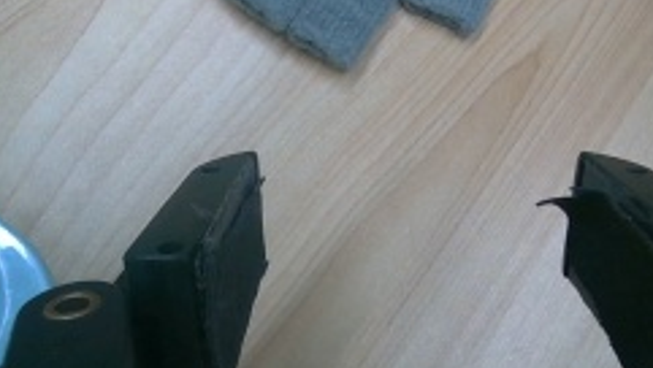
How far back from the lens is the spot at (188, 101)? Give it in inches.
7.5 inches
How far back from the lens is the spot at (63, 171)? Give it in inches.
7.0 inches
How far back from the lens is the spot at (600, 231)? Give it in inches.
3.7 inches
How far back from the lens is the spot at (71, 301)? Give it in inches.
3.0 inches
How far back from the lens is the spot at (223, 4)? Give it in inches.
8.0 inches
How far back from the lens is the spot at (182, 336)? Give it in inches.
3.1 inches
